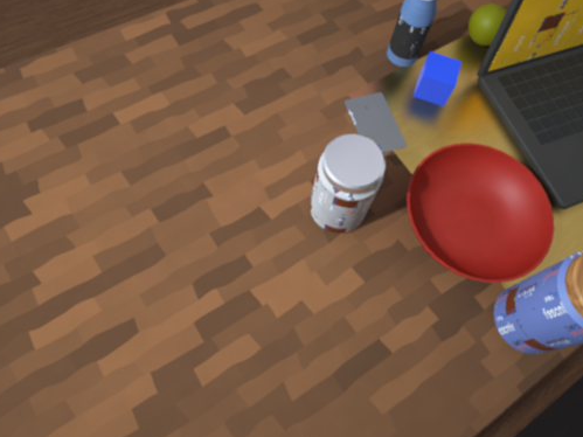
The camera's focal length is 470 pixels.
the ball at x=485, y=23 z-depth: 0.61 meters.
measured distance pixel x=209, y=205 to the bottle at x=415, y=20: 0.33 meters.
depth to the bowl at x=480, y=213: 0.55 meters.
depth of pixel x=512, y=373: 0.49 meters.
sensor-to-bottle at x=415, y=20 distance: 0.55 meters.
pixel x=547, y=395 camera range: 1.15 meters.
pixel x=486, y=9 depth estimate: 0.61 meters.
